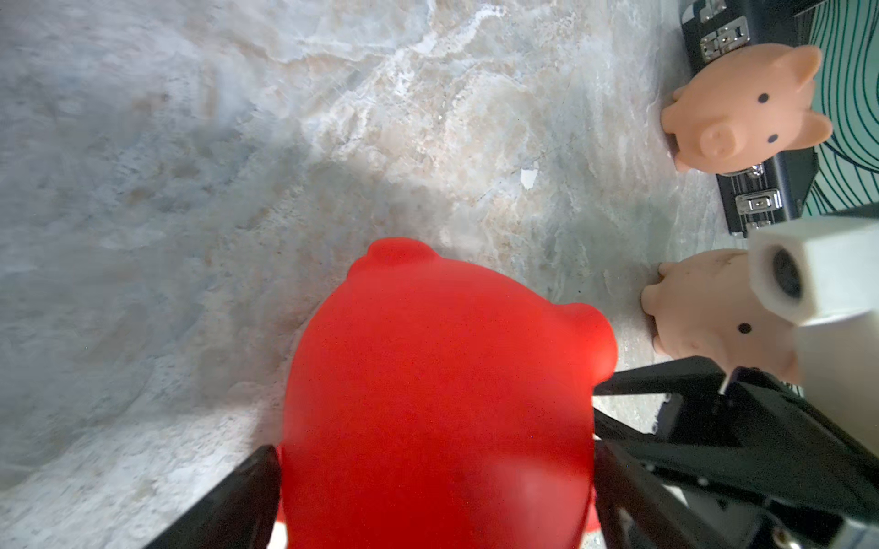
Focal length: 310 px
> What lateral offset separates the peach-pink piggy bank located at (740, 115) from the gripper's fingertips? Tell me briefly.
Estimate: 28.5 cm to the right.
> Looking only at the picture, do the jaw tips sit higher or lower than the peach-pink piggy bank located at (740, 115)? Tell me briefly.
The jaw tips are lower in the picture.
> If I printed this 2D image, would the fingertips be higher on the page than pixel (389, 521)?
Yes.
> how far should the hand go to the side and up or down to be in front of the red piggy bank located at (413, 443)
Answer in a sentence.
Correction is 0.5 cm to the left and 1.8 cm up.
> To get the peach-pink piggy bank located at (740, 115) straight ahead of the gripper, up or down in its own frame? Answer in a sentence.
In the gripper frame, pointing straight at the peach-pink piggy bank located at (740, 115) requires the gripper to move up.
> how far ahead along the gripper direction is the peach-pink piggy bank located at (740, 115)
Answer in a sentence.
The peach-pink piggy bank located at (740, 115) is 25.7 cm ahead.
